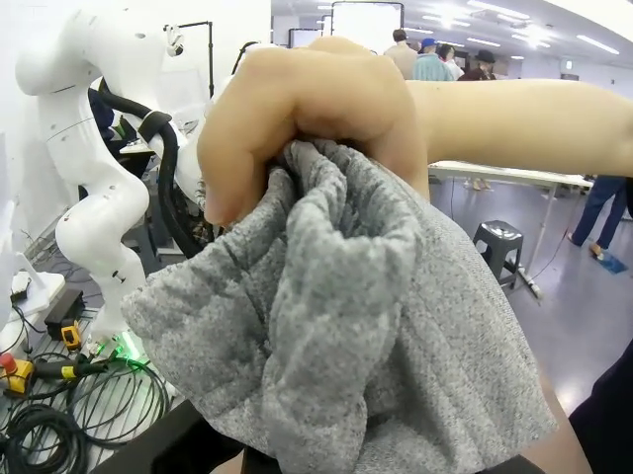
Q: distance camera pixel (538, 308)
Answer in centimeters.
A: about 201.0 centimeters
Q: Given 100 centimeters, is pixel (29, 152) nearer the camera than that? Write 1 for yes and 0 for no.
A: 0
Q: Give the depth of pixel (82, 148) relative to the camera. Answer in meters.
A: about 0.557 meters
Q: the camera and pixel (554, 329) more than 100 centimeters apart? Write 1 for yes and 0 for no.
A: 1
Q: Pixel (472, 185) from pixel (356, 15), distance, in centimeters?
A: about 254.3 centimeters
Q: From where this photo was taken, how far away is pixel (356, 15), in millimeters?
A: about 3809 millimeters
